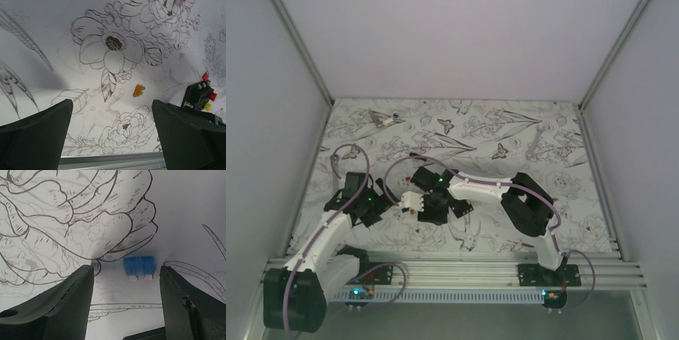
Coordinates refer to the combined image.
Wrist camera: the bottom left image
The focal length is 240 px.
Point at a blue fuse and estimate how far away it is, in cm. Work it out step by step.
Location: (138, 266)
Edges: (124, 267), (155, 267)
Span in the image = 155 - 124 = 31 px
Actual span ≈ 2.0 cm
Depth = focal length * actual span / span in the image = 240 * 2.0 / 31 = 15.5 cm
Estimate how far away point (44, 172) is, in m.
0.127
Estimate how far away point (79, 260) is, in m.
0.154
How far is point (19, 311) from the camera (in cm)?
7.6
